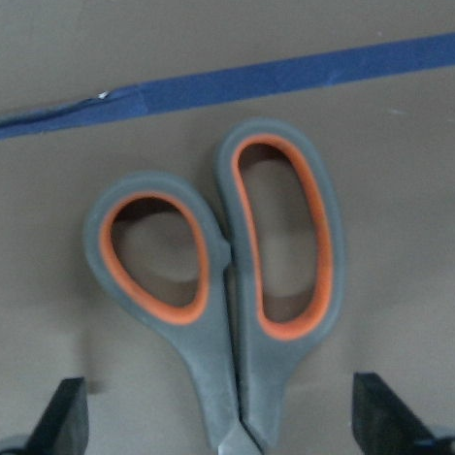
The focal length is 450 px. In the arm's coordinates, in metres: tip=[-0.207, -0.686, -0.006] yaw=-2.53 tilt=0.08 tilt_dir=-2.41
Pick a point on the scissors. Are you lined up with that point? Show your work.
Scissors: at (241, 391)
Where the gripper would land: (216, 386)
Error right in the picture ≈ 0.006 m
Error up in the picture ≈ 0.005 m
Picture right, in the arm's axes = (cos(yaw), sin(yaw)) = (cos(-2.53), sin(-2.53)) = (-0.819, -0.574)
Picture up, in the arm's axes = (-sin(yaw), cos(yaw)) = (0.574, -0.819)
Move = error right · picture right + error up · picture up = 0.006 · (-0.819, -0.574) + 0.005 · (0.574, -0.819) = (-0.002, -0.008) m
Goal = tip + move = (-0.207, -0.686) + (-0.002, -0.008) = (-0.209, -0.694) m
Distance to move = √((-0.002)² + (-0.008)²) = 0.008 m
Lined up (within 0.02 m)? 0.008 < 0.02, so yes
